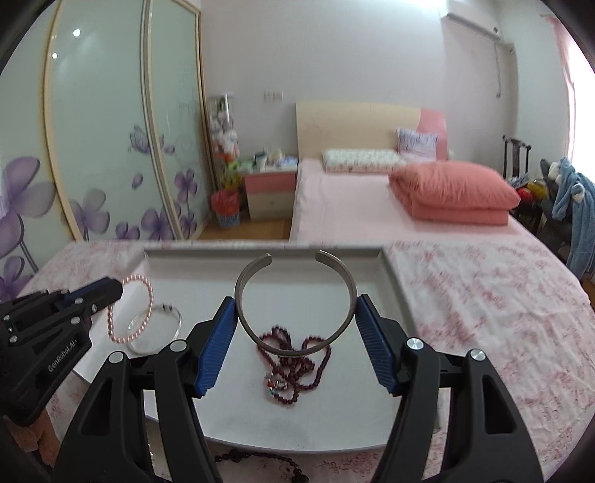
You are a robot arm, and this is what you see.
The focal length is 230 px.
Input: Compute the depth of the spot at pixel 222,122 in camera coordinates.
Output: 173.0 centimeters
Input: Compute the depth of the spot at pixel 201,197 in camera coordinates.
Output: 194.7 centimeters
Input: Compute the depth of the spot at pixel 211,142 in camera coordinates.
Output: 196.5 centimeters
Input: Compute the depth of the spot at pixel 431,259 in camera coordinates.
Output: 27.9 centimeters
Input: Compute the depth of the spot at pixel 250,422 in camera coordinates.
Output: 12.6 centimeters
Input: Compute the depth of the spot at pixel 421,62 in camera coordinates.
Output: 145.9 centimeters
